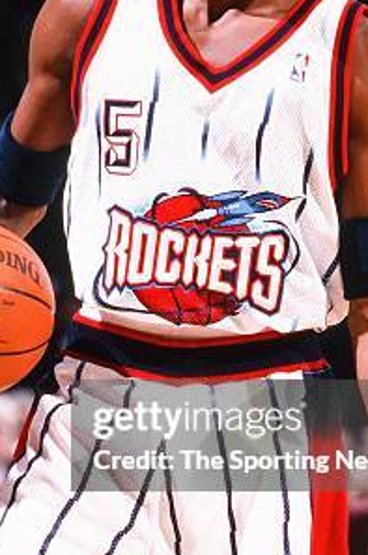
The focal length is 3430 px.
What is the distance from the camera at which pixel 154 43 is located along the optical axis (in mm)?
6060

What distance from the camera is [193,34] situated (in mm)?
6123

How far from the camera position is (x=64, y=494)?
5739 millimetres

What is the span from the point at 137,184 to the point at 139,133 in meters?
0.09

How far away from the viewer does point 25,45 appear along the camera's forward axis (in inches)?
658

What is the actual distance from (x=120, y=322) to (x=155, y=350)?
0.26 ft

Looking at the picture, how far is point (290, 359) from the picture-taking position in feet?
19.7

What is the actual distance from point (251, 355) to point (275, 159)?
35 cm

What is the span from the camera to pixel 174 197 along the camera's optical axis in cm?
590

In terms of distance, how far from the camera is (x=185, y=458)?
582cm

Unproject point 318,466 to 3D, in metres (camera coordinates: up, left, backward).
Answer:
(-0.33, -0.24, -6.00)

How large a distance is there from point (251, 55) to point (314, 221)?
0.31 meters

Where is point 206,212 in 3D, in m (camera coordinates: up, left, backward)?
(0.11, -0.04, -5.89)

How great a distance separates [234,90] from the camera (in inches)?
234

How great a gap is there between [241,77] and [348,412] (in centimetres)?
339

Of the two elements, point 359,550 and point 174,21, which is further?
point 359,550

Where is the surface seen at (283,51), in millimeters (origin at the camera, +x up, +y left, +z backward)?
(397, -174, -6007)

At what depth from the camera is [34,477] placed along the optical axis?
228 inches

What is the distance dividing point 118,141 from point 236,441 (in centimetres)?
56

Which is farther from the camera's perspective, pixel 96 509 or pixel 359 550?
pixel 359 550
